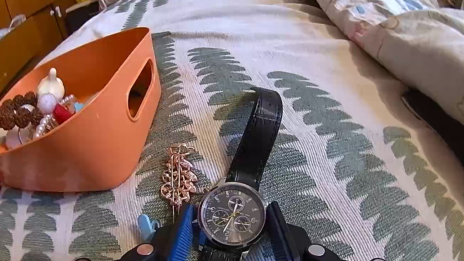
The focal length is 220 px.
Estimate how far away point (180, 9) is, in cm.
41.1
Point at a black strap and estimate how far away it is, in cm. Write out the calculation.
Position in the image: (260, 134)
Edge pixels: (243, 134), (273, 142)
Apparent size = √((273 − 243)² + (142 − 134)²) = 31 px
Real size ≈ 1.9 cm
Distance from the camera = focal length × real size ÷ apparent size = 220 × 1.9 ÷ 31 = 13.5 cm
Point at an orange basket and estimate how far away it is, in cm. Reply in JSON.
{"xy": [95, 149], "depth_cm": 10.7}
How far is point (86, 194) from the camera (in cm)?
13.9
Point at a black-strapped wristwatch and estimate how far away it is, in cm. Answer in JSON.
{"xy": [232, 211], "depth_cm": 11.2}
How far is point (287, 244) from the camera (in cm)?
8.2
